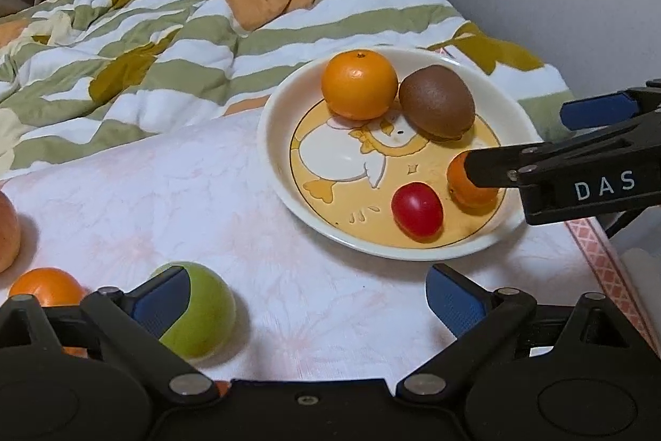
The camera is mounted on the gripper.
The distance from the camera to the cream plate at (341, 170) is 27.7 cm.
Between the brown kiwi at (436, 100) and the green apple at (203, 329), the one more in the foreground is the green apple.
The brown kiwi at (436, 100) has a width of 5.9 cm.
